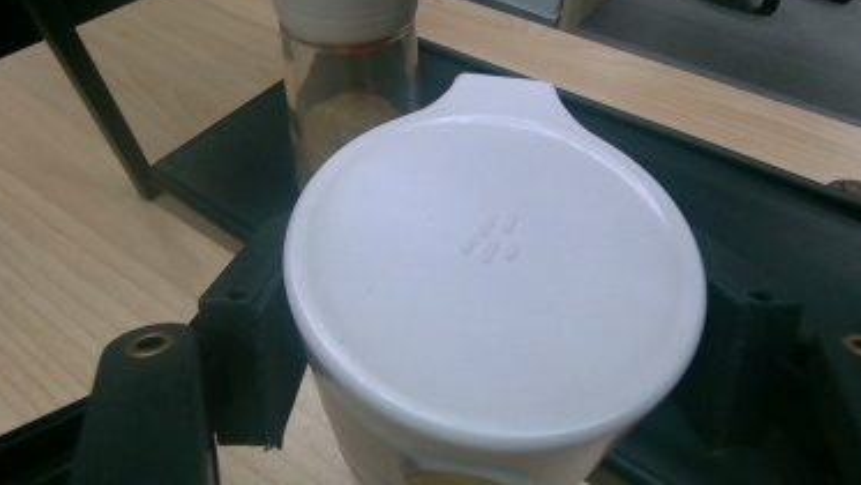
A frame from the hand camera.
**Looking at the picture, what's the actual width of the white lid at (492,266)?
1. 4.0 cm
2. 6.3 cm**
2.

